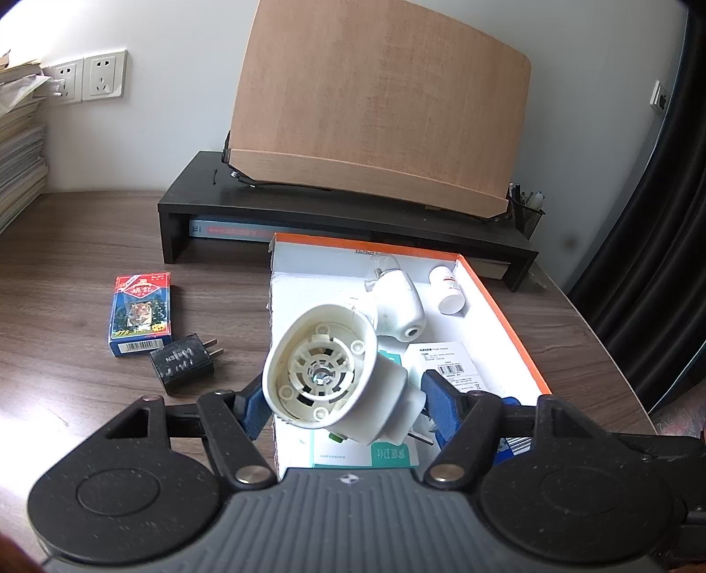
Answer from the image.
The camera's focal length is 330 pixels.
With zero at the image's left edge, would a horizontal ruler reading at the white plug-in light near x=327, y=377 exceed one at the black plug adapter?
yes

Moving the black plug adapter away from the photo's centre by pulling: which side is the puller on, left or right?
left

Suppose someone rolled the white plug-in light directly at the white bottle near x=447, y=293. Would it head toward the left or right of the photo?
right

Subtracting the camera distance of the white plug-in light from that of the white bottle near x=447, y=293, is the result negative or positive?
positive

